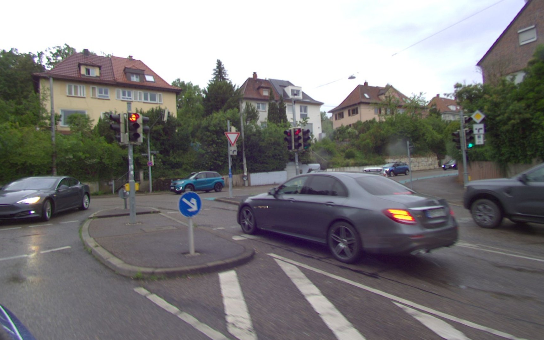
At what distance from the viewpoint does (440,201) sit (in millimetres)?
5073

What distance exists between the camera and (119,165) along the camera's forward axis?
95.7 ft

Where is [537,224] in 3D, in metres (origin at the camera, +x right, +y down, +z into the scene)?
(6.19, 1.24, 7.61)

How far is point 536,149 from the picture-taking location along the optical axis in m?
13.8

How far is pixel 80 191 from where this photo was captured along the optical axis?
12.6 m

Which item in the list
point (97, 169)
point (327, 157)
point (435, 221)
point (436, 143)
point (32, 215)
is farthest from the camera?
point (436, 143)

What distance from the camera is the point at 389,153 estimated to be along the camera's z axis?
162 feet

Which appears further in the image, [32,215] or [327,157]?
[327,157]

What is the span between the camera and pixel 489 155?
16294 millimetres

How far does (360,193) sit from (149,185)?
2744cm

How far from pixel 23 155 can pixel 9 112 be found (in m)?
10.1

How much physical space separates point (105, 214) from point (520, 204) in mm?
12401

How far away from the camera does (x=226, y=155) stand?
34021 mm

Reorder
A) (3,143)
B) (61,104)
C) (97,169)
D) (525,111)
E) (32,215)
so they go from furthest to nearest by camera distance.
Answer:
1. (61,104)
2. (97,169)
3. (3,143)
4. (525,111)
5. (32,215)

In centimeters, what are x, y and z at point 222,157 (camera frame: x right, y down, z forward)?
(-535, -134, 3408)

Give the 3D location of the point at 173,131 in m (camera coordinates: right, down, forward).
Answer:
(-9.93, -3.74, 31.41)

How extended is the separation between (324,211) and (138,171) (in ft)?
88.3

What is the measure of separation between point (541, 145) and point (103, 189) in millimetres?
30079

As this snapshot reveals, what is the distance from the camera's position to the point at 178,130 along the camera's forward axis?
31.4 metres

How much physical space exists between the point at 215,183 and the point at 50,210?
14.0m

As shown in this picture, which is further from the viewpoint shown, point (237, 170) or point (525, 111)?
point (237, 170)

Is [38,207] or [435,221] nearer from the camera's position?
[435,221]

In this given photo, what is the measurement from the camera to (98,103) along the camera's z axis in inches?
1415
